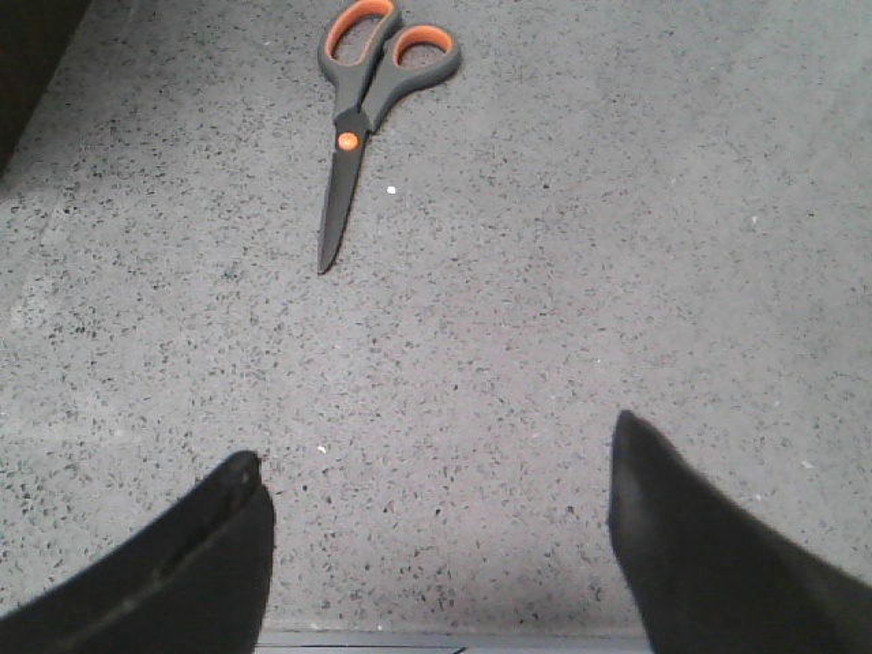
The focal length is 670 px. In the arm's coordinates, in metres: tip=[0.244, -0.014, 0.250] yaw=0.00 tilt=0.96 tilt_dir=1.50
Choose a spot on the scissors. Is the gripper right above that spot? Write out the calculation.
Scissors: at (371, 82)
Going straight down, the gripper lands at: (406, 634)
Offset right in the picture: about -0.025 m
Offset up in the picture: about 0.275 m
Picture right, in the arm's axes = (cos(yaw), sin(yaw)) = (cos(0.00), sin(0.00)) = (1.000, 0.000)
Picture up, in the arm's axes = (-sin(yaw), cos(yaw)) = (0.000, 1.000)
Move = offset right * picture right + offset up * picture up = -0.025 * (1.000, 0.000) + 0.275 * (0.000, 1.000) = (-0.025, 0.275) m
Target = tip + move = (0.244, -0.014) + (-0.025, 0.275) = (0.219, 0.261) m
Length of the move = sqrt((-0.025)^2 + 0.275^2) = 0.276 m
Lined up (within 0.02 m)? 0.276 >= 0.02, so no
